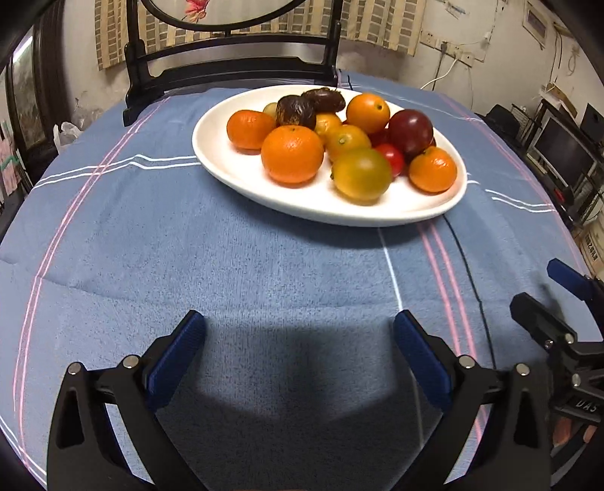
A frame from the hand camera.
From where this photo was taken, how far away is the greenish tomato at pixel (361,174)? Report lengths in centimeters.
14.3
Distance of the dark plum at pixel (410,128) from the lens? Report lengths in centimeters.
14.6
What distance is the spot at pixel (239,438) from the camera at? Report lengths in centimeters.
7.8
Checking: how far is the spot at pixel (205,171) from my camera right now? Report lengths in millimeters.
182
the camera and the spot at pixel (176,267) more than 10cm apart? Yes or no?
yes
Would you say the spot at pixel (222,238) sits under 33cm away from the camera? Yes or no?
yes
